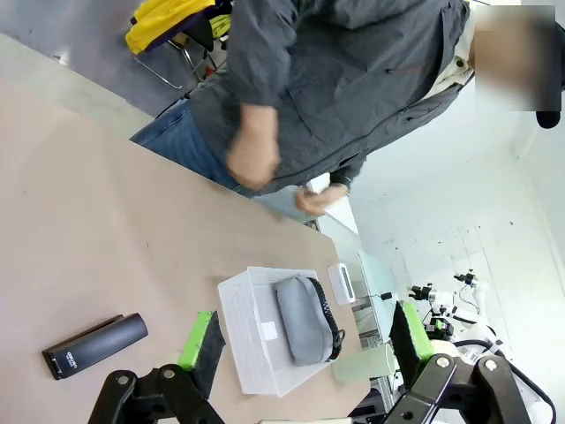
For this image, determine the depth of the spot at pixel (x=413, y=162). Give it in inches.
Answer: Around 131.0 inches.
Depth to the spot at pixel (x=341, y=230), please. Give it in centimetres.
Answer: Roughly 157.4 centimetres.
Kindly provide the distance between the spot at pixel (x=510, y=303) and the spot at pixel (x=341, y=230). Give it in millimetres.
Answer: They're about 2615 millimetres apart.
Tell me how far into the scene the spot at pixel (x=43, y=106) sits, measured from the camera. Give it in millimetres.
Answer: 323 millimetres.
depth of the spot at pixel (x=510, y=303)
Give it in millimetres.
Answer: The camera is 2747 millimetres from the spot at pixel (x=510, y=303).
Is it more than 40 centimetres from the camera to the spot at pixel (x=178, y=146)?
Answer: Yep
